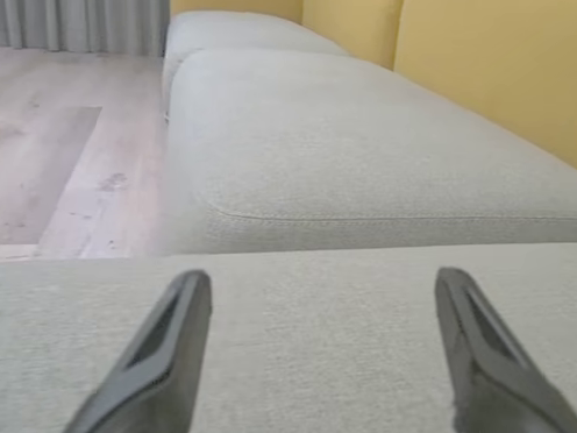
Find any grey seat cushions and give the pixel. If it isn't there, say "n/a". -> <330, 146>
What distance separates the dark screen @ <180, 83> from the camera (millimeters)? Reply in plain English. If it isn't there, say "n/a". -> n/a
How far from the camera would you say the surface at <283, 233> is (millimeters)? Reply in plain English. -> It's 550 mm away.
